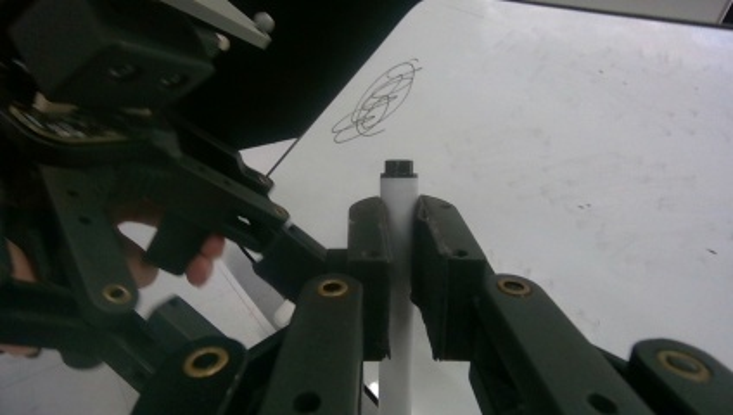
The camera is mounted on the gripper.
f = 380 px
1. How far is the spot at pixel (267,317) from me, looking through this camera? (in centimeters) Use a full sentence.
In camera coordinates, the spot at pixel (267,317) has a depth of 28.9 cm.
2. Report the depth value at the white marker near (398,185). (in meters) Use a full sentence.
The white marker near (398,185) sits 0.105 m from the camera.
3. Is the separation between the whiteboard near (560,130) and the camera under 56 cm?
Yes
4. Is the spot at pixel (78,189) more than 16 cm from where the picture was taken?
No
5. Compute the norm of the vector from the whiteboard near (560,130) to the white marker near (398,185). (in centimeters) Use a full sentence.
The white marker near (398,185) lies at a distance from the whiteboard near (560,130) of about 17.9 cm.
